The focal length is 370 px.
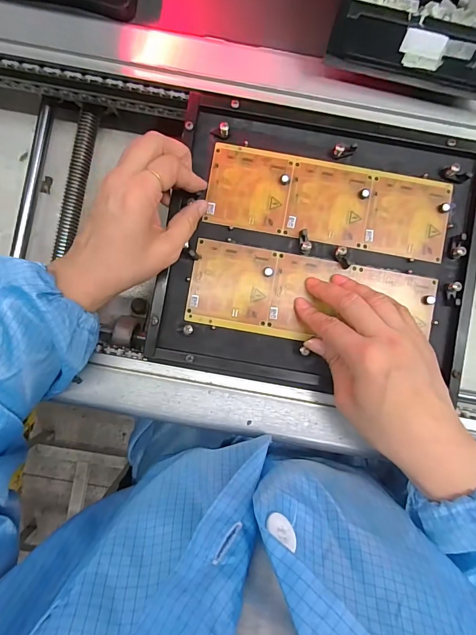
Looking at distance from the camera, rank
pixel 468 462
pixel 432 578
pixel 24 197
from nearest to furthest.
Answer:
1. pixel 432 578
2. pixel 468 462
3. pixel 24 197

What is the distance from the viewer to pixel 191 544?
19.6cm

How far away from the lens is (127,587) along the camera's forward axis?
0.193 meters

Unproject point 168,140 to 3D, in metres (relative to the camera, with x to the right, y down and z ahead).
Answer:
(-0.052, -0.132, 0.269)

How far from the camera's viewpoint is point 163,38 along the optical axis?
0.314 metres

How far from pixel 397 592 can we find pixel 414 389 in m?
0.115

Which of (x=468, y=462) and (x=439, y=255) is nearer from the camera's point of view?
(x=468, y=462)

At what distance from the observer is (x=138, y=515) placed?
228mm

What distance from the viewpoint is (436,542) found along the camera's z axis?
0.782ft

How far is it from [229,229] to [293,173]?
0.247ft

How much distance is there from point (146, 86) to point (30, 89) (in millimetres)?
125

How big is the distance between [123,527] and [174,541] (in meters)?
0.033

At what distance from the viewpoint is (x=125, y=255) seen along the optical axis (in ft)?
0.861

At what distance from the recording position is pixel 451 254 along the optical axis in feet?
1.053

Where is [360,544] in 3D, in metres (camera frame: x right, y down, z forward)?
(0.069, 0.127, 0.210)

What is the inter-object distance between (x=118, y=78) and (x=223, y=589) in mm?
385

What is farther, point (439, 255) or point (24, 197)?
point (24, 197)

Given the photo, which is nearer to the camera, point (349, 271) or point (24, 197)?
point (349, 271)

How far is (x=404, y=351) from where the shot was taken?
256 mm

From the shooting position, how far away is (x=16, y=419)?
0.272 meters

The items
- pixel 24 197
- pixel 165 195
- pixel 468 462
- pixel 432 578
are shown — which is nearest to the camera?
pixel 432 578

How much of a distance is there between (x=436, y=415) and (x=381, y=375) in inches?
1.77

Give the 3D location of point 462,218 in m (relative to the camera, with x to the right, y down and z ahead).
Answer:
(0.198, -0.087, 0.320)
